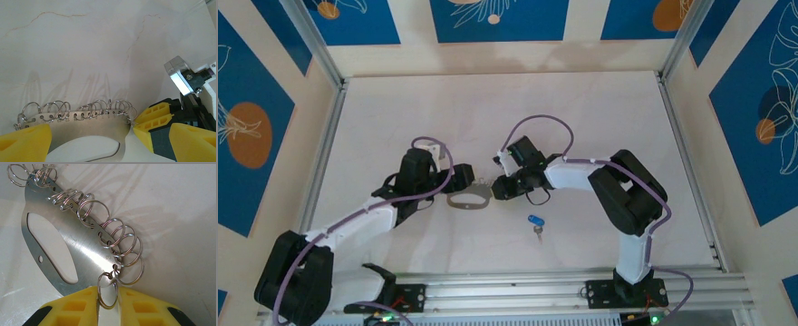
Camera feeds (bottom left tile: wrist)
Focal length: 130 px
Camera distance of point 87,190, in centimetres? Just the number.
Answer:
11.1
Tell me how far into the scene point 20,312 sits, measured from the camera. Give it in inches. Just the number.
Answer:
6.7
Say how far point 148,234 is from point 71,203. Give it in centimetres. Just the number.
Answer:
7.3
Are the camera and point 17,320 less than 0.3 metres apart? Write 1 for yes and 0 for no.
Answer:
1
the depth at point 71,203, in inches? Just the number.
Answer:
4.6
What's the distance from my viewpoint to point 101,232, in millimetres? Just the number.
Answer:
102
